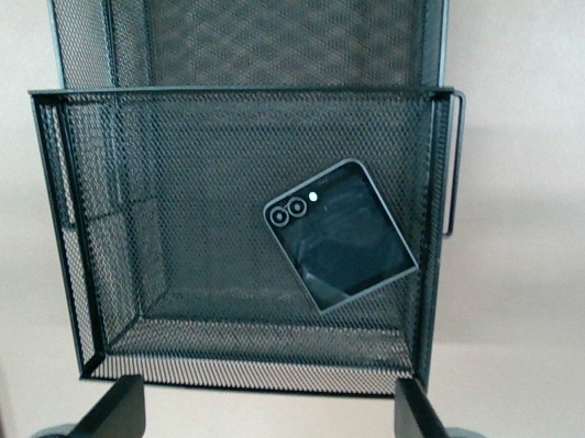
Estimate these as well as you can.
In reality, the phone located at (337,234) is 7 cm wide.
